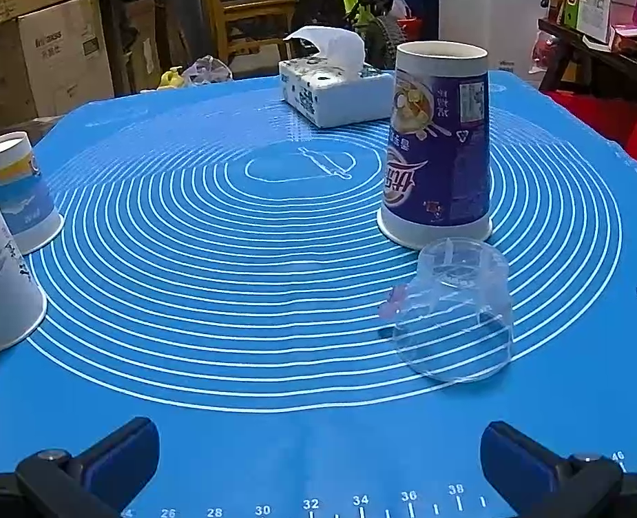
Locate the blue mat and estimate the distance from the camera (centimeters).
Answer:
(254, 390), 23.6 centimeters

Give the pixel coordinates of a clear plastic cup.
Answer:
[454,315]

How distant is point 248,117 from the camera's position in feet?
1.862

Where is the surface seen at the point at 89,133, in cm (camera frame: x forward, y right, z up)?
(58.7, -28.4, 16.1)

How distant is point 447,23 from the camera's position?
1.889m

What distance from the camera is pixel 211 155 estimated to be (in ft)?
1.588

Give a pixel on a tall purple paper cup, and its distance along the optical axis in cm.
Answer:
[436, 146], 29.1 cm

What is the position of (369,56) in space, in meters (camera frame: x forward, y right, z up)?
(1.014, 0.104, 0.423)

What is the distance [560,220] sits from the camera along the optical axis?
1.150 feet

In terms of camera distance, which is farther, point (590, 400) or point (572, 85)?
point (572, 85)

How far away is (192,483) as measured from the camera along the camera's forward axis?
0.633 ft

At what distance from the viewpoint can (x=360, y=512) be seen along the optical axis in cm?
17.8

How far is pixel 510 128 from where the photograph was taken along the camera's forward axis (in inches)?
20.01

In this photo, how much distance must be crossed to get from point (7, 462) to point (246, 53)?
2361 mm

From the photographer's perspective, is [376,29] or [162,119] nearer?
[162,119]

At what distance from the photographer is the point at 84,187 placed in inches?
17.41

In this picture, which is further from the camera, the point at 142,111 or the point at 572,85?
the point at 572,85

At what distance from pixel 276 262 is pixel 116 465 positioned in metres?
0.224

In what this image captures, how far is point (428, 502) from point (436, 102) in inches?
8.24

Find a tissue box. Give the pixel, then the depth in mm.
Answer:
(333, 91), 499 mm

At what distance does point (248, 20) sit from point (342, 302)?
2.319 metres
